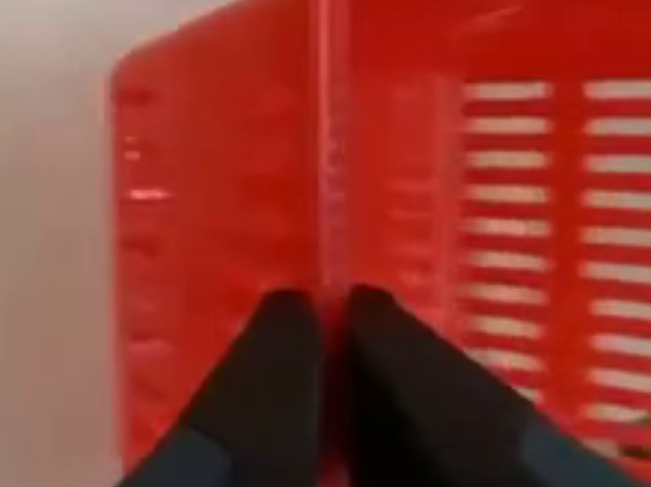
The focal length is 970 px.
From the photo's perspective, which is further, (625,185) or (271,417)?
(625,185)

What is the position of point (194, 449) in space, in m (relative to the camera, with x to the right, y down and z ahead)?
(-0.010, 0.015, 0.071)

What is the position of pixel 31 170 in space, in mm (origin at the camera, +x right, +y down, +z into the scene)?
(-62, -15, 198)

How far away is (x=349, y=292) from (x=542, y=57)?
2.74 inches

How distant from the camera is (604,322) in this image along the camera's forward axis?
0.16 metres

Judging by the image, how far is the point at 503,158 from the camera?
0.17m

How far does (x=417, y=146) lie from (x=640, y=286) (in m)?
0.04

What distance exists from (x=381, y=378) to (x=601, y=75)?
8.8cm

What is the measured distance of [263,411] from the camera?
3.06 inches

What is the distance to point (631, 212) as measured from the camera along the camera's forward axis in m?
0.16

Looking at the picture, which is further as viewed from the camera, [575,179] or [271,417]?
[575,179]

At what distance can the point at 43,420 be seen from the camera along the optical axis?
0.680 feet

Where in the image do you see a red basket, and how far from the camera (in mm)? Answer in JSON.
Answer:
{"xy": [524, 215], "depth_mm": 164}

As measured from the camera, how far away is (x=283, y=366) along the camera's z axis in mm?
87

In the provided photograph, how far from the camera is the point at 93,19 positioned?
0.20m

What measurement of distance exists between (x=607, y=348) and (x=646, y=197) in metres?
0.03

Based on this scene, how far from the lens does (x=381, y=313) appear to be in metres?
0.10
